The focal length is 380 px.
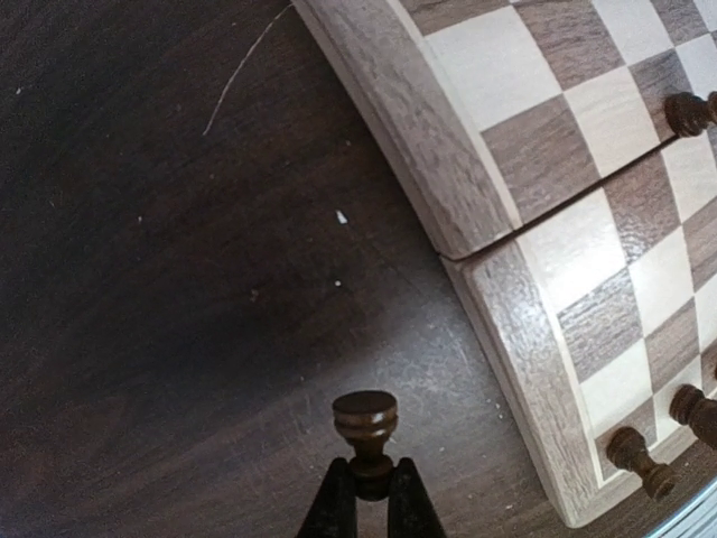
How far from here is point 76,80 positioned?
10.0 centimetres

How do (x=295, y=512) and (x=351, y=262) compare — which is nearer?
(x=351, y=262)

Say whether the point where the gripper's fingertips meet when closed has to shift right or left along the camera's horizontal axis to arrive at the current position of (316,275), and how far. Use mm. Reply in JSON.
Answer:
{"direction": "left", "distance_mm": 18}

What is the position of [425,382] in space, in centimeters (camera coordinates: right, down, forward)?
(2.0, 3.8, 13.4)

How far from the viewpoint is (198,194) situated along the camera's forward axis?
0.114 m

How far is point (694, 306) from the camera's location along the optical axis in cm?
10.9

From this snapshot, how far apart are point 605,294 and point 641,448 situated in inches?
2.63

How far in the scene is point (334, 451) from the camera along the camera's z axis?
0.138 m

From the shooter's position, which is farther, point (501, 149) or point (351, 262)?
point (351, 262)

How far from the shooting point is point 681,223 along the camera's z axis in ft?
0.331

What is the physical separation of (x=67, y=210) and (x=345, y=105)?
4.38 inches

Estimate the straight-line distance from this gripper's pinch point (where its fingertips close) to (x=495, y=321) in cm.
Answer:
5.5

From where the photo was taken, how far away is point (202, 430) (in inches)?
5.24

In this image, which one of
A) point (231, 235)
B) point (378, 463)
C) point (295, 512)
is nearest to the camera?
point (378, 463)

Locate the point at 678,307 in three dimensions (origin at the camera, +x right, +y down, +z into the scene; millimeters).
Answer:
(115, 11, 108)

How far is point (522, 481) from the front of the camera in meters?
0.149

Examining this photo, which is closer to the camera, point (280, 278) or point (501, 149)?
point (501, 149)

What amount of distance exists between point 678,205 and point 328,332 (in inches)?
5.19

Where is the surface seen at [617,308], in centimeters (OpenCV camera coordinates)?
(8.2, 1.0, 10.5)

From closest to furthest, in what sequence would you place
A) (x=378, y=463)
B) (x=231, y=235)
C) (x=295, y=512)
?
(x=378, y=463), (x=231, y=235), (x=295, y=512)

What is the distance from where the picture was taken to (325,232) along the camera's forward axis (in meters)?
0.120

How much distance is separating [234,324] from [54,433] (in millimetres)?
124

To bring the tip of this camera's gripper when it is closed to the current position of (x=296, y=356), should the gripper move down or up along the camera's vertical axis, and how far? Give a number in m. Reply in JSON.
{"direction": "up", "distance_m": 0.026}

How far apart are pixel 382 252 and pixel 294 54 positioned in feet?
0.238

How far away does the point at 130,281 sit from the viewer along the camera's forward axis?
11.9cm

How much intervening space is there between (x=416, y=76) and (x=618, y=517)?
257 millimetres

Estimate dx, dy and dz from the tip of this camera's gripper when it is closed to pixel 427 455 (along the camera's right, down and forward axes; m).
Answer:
(0.023, 0.019, 0.048)
